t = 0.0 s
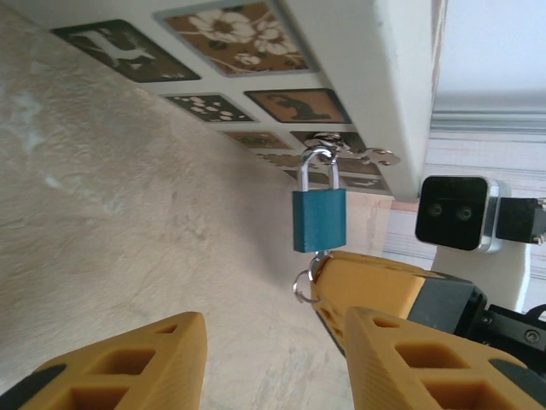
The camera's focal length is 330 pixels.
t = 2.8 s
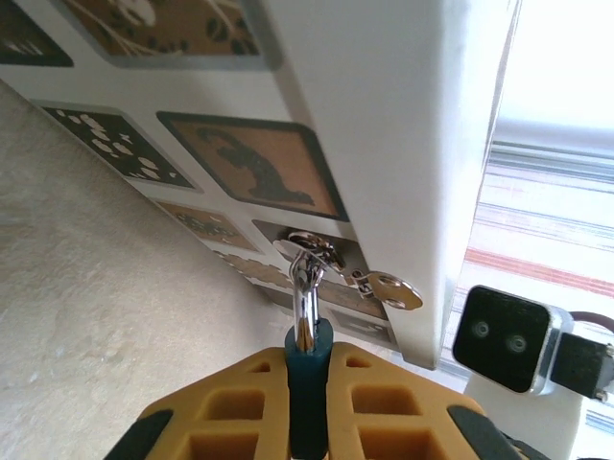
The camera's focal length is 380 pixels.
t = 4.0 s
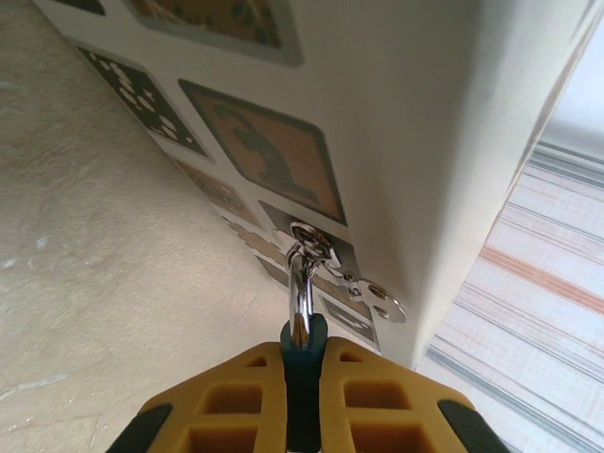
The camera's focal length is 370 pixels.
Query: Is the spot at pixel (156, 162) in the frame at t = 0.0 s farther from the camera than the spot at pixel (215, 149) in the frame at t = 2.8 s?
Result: yes
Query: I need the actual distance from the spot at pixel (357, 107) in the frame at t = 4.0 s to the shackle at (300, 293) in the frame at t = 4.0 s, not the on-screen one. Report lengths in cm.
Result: 5.3
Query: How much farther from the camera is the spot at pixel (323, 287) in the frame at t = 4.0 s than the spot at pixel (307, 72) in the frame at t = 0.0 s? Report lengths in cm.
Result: 4.0
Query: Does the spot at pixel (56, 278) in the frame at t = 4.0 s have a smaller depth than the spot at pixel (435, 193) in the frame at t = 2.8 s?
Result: no
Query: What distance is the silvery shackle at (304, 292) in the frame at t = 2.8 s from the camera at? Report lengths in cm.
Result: 8.6
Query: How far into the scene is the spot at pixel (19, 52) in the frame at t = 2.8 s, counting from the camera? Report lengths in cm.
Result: 6.2
